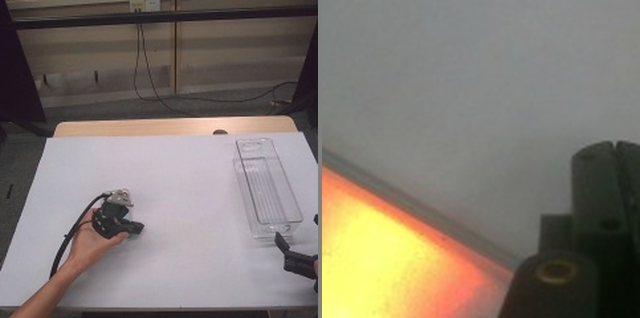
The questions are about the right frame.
Question: Who is nearer to the camera, the point at (532, 272) or the point at (459, 253)? Answer in a sentence.
Answer: The point at (532, 272) is nearer.

Question: Which is further into the scene, the point at (492, 115) or the point at (520, 297)? Answer in a sentence.
Answer: That would be the point at (492, 115).

Question: Estimate how far from the lens the point at (636, 212) is. Tell me briefly.
Answer: Estimated at 7.9 cm.

Question: How far is the point at (434, 161) from me, looking through this camera? Answer in a sentence.
Answer: I'd estimate 11.8 cm.

Question: I'd like the distance from the camera to the point at (410, 180). Answer in a sentence.
Answer: The point at (410, 180) sits about 11.6 cm away.

Question: If I drew a straight line from the point at (434, 161) to the point at (532, 272), how long would it be? Tell me briefly.
Answer: Just about 5.1 cm.

